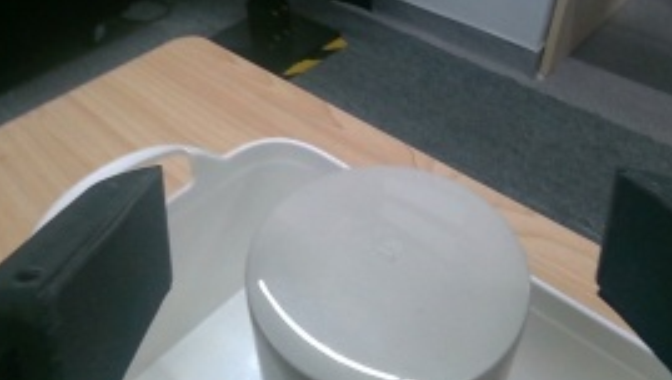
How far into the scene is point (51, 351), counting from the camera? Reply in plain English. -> Looking through the camera, point (51, 351) is about 6.4 centimetres away.
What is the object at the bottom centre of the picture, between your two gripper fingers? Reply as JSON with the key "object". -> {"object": "a grey round object with a flat, glossy top, possibly an upside-down cup or a container"}
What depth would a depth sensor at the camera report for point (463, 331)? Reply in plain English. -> Point (463, 331) appears at a camera distance of 9.9 centimetres.
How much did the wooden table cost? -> I can't tell the table's price from a photo.
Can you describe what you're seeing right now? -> My two dark gripper fingers are on either side of a round grey object in a white basket or tray with a handle, on a light wooden table above a dark grey carpet.
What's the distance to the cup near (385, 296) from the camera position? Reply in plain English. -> Measured from the camera, the cup near (385, 296) is 10.4 centimetres away.
